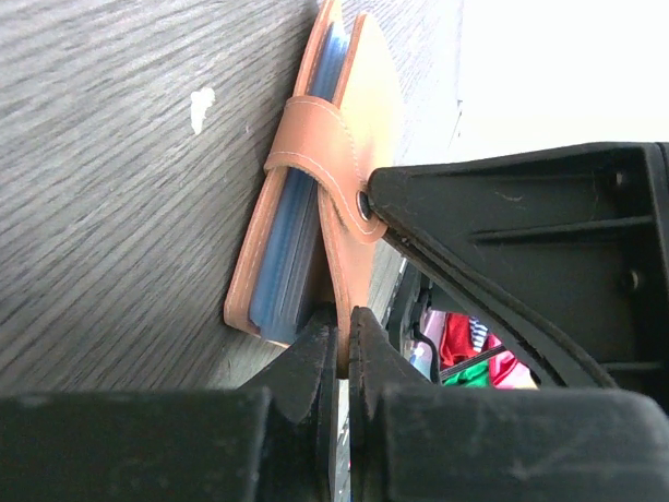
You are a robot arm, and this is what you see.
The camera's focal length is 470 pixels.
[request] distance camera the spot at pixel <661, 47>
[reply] 50.6 centimeters
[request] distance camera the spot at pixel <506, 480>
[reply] 3.0 centimeters
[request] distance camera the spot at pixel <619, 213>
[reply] 13.3 centimeters
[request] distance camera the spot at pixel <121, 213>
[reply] 8.3 centimeters
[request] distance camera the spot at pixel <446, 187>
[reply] 14.4 centimeters
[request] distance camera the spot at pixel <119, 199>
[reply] 8.2 centimeters
